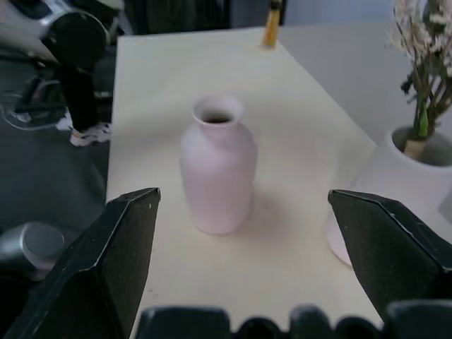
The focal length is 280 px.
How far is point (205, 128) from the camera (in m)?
0.23
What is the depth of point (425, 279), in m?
0.06
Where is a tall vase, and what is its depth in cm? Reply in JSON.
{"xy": [219, 157], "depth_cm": 23.3}
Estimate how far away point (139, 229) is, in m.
0.08
